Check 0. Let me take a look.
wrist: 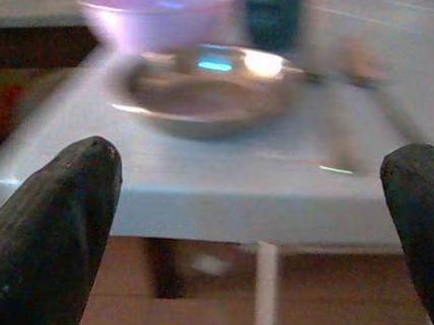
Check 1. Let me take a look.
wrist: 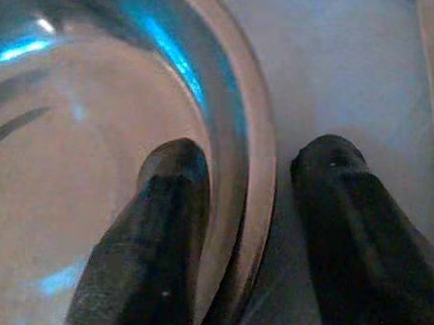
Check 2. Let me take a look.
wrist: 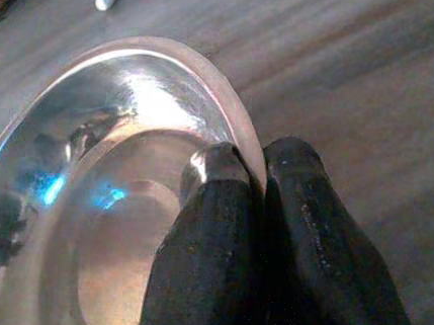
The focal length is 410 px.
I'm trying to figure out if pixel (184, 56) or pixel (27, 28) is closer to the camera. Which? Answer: Pixel (184, 56).
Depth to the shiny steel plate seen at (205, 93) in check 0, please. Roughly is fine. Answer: 33 cm.
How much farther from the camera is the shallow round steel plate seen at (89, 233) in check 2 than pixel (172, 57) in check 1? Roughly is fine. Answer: 4 cm.
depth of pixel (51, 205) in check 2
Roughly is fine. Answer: 18 cm.
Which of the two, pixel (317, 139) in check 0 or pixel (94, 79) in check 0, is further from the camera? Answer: Pixel (94, 79) in check 0.
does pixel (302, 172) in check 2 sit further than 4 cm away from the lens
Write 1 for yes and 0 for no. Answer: 1
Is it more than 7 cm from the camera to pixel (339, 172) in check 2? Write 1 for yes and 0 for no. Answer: 1
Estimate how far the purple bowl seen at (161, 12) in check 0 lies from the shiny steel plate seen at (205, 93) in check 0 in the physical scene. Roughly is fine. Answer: 9 cm.
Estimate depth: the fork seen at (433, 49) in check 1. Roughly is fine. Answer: 10 cm.
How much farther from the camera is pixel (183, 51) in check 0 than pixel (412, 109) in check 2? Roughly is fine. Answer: 23 cm.
